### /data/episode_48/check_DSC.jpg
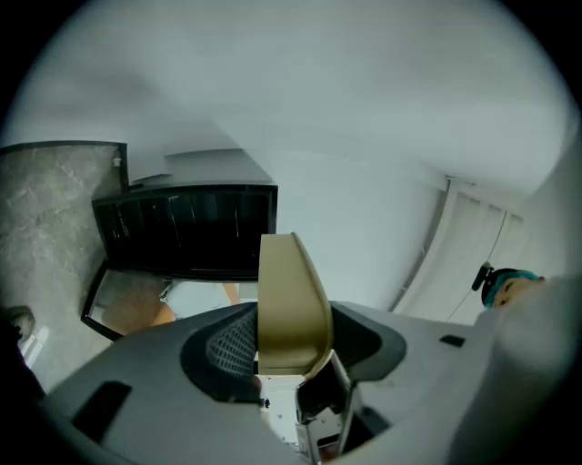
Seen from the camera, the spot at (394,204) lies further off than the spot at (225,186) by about 0.473 meters.
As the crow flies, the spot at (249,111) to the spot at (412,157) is 1.121 meters.
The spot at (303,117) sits 0.598 meters from the camera.
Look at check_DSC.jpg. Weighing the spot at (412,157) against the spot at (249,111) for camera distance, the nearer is the spot at (249,111).
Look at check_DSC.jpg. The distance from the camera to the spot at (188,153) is 0.601 meters.
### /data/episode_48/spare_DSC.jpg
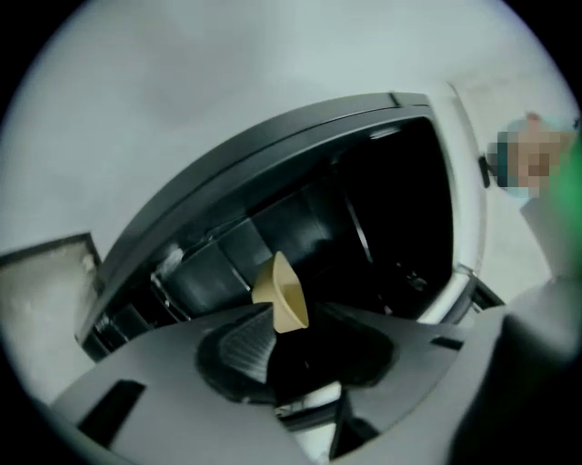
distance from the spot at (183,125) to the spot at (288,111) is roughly 0.316 meters
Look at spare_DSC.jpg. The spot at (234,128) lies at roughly 0.316 meters from the camera.
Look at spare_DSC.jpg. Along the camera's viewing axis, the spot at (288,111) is 0.333 meters out.
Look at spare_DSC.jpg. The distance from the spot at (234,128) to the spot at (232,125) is 0.011 meters.
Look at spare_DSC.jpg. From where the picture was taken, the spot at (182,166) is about 0.305 meters away.
